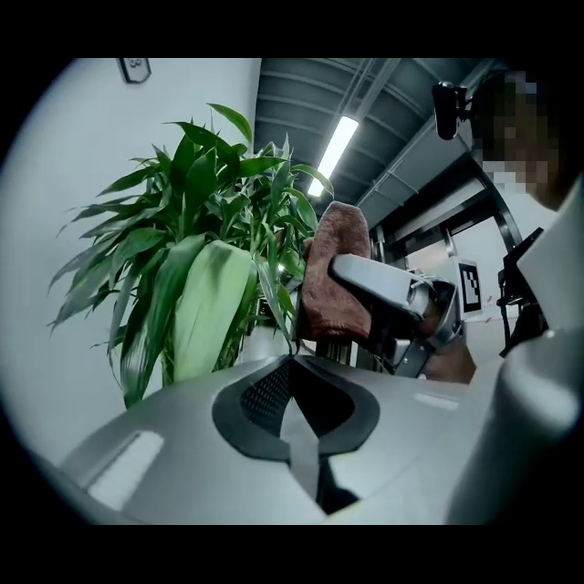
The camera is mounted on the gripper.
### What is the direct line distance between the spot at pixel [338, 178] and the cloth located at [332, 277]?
2.37 m

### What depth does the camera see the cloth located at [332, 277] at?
0.13 m

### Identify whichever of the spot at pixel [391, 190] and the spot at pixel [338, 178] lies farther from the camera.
the spot at pixel [338, 178]

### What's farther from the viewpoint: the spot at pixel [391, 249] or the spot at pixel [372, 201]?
the spot at pixel [391, 249]

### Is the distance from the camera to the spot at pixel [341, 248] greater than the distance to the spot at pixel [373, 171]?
no

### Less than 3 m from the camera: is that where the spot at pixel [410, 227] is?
yes

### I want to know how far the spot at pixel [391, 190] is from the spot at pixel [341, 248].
2.25 m

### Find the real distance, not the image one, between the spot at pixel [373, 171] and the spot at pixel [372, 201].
0.45 m

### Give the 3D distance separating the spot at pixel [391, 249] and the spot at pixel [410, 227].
0.52 m

